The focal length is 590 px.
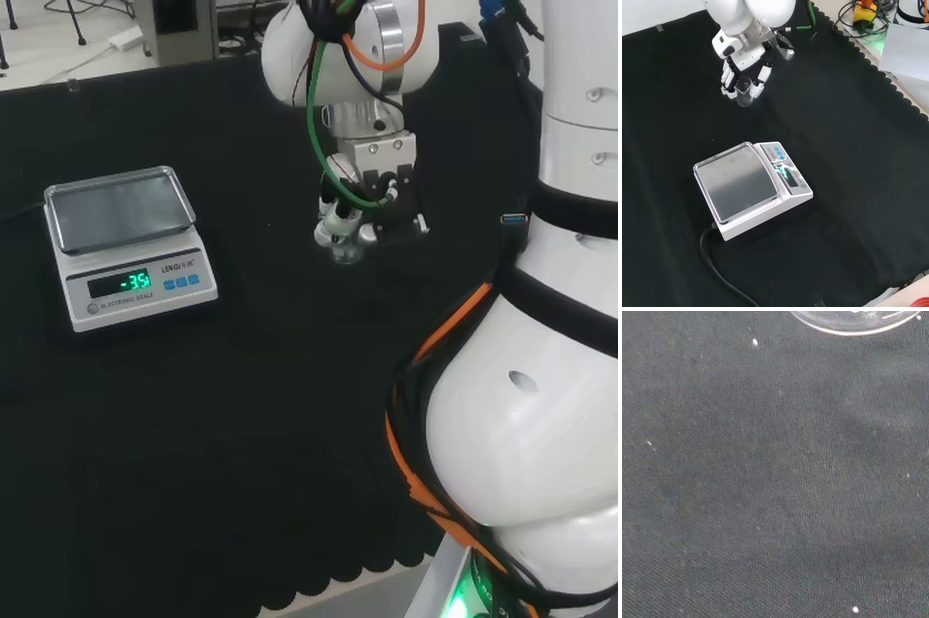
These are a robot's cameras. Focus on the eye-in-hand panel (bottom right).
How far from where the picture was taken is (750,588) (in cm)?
16.2

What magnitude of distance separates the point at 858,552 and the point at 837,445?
3.4 cm

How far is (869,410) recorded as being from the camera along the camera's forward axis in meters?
0.188

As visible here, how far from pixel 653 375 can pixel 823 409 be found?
57 millimetres

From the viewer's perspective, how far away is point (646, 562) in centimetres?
16.5

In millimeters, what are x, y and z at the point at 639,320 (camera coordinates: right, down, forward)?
(-47, -50, 202)

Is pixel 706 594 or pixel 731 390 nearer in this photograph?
pixel 706 594

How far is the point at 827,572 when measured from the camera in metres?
0.165

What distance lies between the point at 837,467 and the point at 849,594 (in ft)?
0.126

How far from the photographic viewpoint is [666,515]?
0.171 meters

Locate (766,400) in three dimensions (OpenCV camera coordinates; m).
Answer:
(-0.003, -0.021, 0.189)

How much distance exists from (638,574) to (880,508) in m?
0.071

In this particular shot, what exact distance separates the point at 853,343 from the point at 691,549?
88 millimetres

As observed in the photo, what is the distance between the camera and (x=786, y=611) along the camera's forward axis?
0.160 m

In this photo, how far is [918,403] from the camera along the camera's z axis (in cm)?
19.0

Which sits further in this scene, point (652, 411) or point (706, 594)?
point (652, 411)

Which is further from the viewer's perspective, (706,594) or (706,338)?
(706,338)

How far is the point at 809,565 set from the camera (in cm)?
16.5

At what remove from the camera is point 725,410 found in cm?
18.7

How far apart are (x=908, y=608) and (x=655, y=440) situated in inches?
3.49

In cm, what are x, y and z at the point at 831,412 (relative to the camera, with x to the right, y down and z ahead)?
(1.8, -1.7, 18.8)
